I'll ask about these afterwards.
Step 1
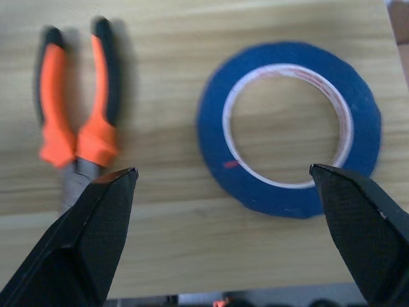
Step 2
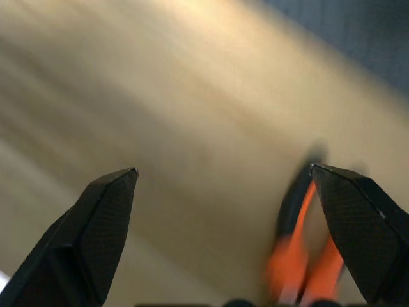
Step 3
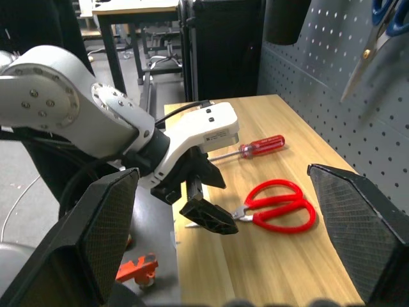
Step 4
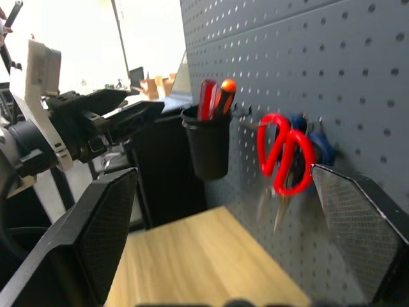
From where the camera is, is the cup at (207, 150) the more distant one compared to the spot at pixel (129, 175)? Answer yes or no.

yes

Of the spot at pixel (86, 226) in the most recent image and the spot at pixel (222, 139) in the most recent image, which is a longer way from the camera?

the spot at pixel (222, 139) in the most recent image

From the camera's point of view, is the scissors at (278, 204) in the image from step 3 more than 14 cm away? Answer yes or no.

yes

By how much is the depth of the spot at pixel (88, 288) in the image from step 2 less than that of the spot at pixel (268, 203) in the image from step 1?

8.9 cm

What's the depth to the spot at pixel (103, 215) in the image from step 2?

7.2 cm

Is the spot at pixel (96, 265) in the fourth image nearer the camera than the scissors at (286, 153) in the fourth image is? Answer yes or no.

yes

